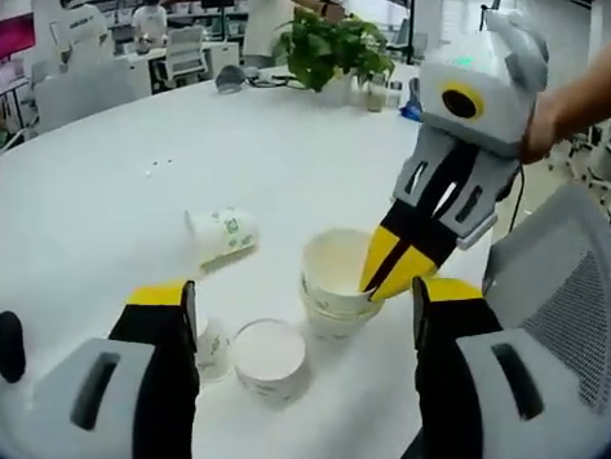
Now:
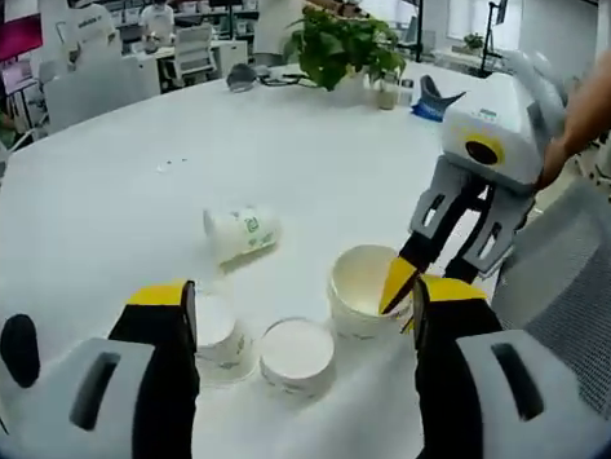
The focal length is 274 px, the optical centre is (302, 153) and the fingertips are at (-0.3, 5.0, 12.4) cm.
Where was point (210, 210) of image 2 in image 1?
[192, 212]
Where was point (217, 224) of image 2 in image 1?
[198, 225]
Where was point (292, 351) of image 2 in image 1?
[262, 353]
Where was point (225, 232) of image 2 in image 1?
[206, 233]
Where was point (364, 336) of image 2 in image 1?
[340, 336]
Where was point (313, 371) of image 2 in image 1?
[284, 373]
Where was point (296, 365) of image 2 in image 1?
[266, 367]
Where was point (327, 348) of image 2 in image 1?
[298, 350]
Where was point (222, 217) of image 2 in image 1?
[203, 219]
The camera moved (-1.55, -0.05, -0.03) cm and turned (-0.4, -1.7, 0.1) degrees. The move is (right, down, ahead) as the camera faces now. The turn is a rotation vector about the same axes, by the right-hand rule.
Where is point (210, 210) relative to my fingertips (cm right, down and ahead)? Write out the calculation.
Match in image 1: (192, 212)
Lens distortion: too large to triangulate
Estimated depth ≈ 30.9 cm
Right of the camera ≈ -10.9 cm
Down from the camera ≈ 6.9 cm
From the fingertips = (right, down, depth) - fingertips = (-10.9, 6.9, 30.9) - (-0.3, 5.0, 12.4) = (-10.6, 1.9, 18.5) cm
Between the fingers? no
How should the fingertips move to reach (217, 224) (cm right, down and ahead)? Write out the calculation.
Match in image 1: (198, 225)
Lens distortion: too large to triangulate
Estimated depth ≈ 29.4 cm
Right of the camera ≈ -9.6 cm
Down from the camera ≈ 8.1 cm
From the fingertips = (right, down, depth) - fingertips = (-9.6, 8.1, 29.4) - (-0.3, 5.0, 12.4) = (-9.3, 3.1, 17.0) cm
Between the fingers? no
